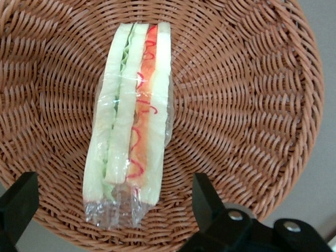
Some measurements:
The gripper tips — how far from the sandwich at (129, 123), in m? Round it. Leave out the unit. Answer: 0.03
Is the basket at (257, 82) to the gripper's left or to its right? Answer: right
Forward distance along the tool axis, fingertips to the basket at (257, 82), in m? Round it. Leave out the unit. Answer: 0.10
